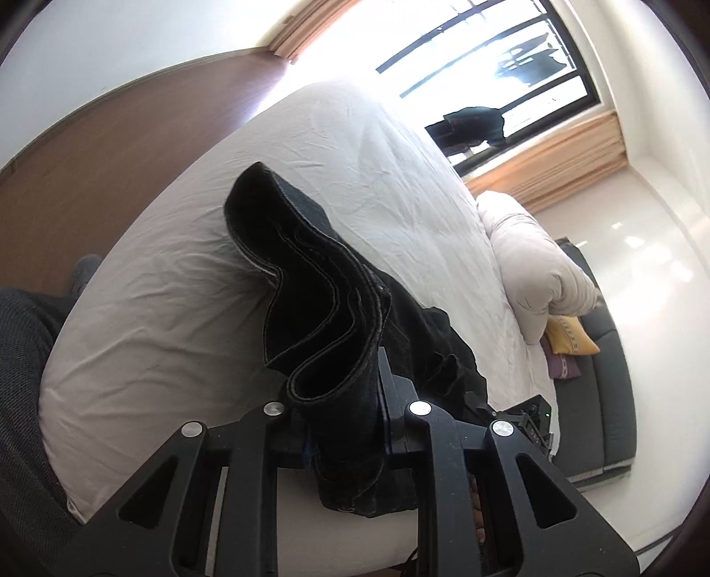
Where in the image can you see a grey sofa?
[607, 377]

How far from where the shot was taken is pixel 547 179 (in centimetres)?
220.0

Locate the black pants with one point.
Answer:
(319, 311)

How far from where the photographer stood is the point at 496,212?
4.522 ft

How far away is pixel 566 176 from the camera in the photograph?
209.2 centimetres

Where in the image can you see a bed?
(177, 311)

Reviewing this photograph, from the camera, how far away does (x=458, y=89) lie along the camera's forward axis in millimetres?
2039

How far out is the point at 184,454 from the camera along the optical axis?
0.051 m

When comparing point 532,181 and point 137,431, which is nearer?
point 137,431

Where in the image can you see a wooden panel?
[88,178]

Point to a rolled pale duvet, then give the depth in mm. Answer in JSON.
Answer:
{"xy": [532, 275], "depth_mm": 996}

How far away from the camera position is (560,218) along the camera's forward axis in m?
2.409

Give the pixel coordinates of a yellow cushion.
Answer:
(570, 340)

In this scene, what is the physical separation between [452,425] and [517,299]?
1.221 metres

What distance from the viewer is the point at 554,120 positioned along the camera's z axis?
1.808m

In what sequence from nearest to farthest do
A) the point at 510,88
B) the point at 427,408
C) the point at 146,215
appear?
the point at 427,408
the point at 146,215
the point at 510,88

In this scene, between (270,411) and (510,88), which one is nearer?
(270,411)

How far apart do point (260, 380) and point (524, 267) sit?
1.209 metres

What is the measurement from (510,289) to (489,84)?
7.459 ft

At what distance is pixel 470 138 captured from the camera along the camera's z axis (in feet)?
5.414

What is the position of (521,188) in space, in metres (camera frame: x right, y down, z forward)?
(1.856, -1.055, 2.392)

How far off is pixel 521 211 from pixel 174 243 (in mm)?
1703

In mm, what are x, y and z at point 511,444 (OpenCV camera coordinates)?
(44, 43, 56)
